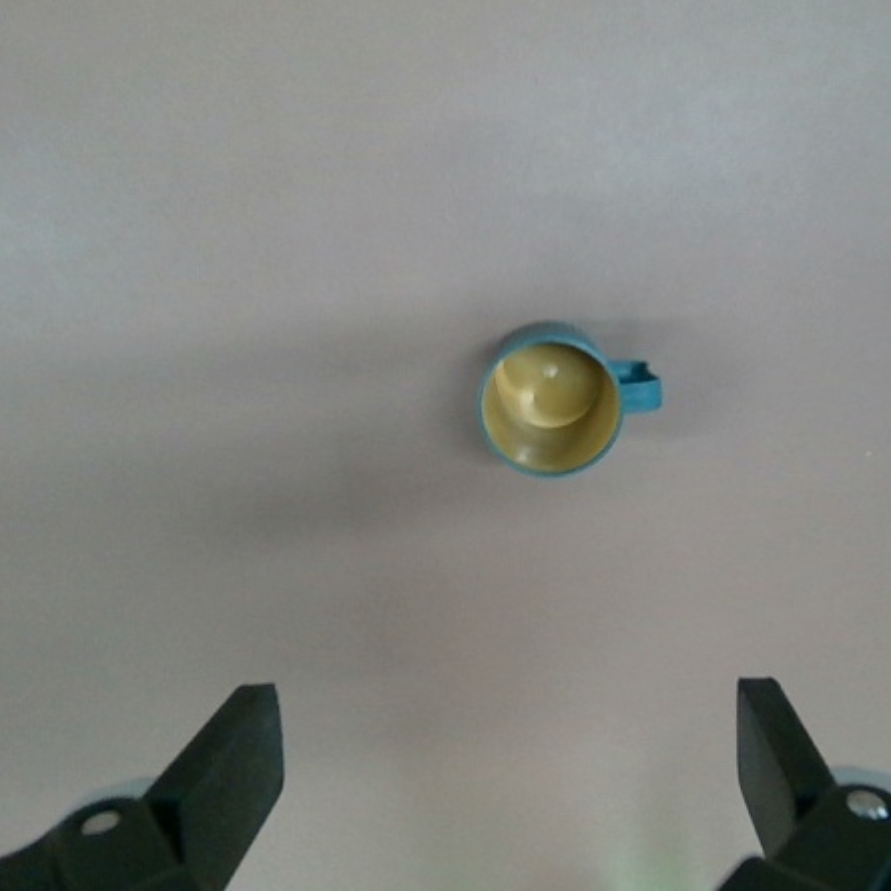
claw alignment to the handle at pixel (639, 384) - Right by 0.059 m; up by 0.043 m.
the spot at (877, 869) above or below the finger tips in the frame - Below.
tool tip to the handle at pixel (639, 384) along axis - 0.292 m.
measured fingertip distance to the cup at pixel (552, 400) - 0.351 m.
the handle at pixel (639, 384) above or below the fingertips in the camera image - Above.
